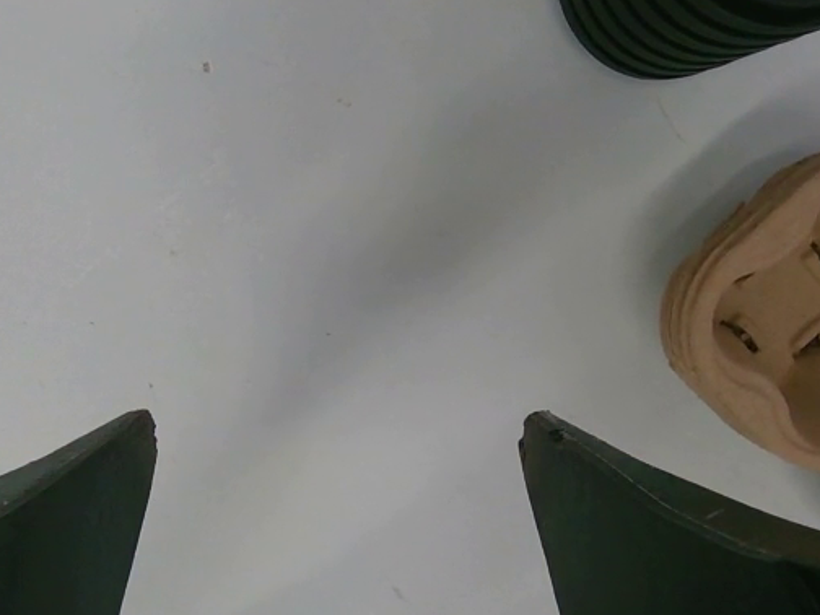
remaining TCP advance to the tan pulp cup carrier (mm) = 100
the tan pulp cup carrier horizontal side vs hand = right
